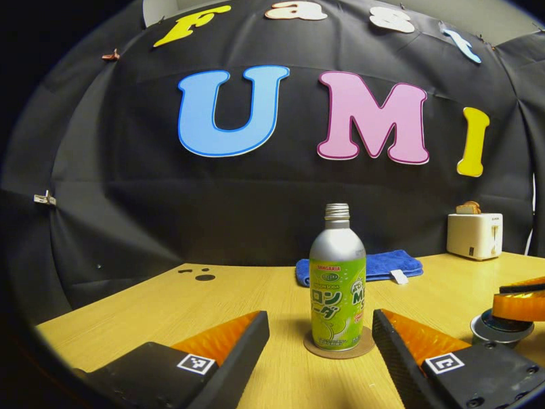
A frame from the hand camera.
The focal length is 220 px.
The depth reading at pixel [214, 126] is 489 mm.
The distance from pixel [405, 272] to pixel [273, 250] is 344 mm.
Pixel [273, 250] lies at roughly 564 mm from the camera.
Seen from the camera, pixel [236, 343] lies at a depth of 93 mm.
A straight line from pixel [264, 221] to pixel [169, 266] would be 334 mm long.
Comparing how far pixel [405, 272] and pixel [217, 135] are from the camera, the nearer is pixel [405, 272].
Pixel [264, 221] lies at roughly 547 mm from the camera.
